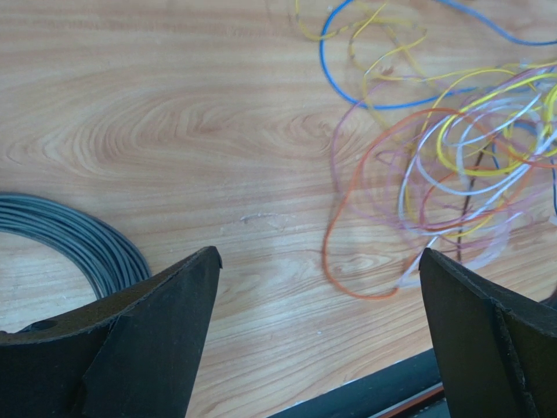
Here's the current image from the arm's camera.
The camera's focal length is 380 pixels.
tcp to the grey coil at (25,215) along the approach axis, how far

2.4 cm

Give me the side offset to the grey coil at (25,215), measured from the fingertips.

13.3 cm to the left

